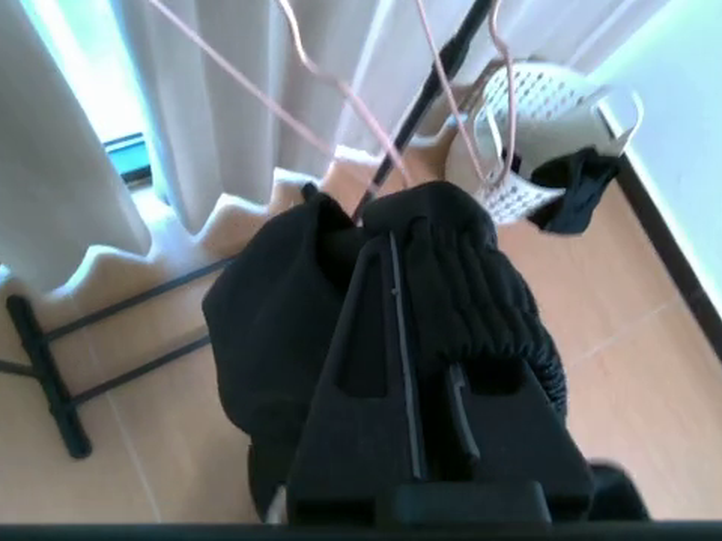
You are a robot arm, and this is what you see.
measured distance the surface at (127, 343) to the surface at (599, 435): 128.4 centimeters.
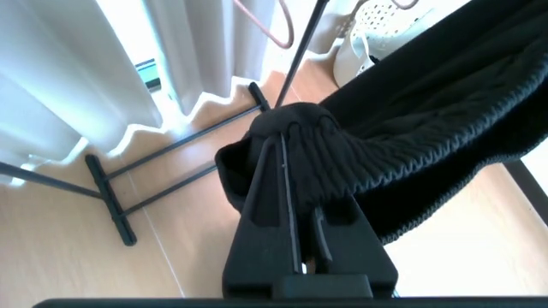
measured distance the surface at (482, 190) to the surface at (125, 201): 163.3 centimeters.
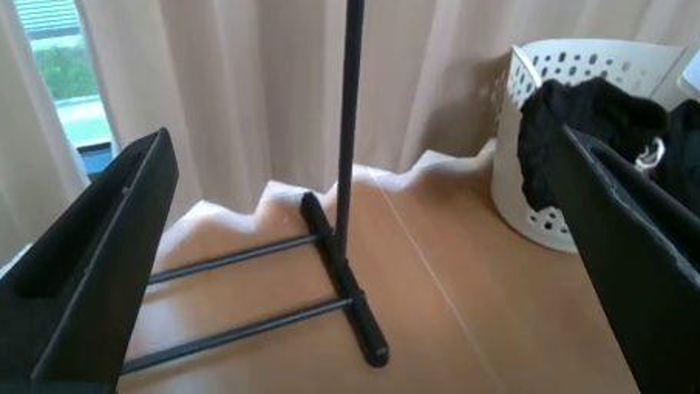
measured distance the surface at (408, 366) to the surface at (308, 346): 17.7 centimeters.
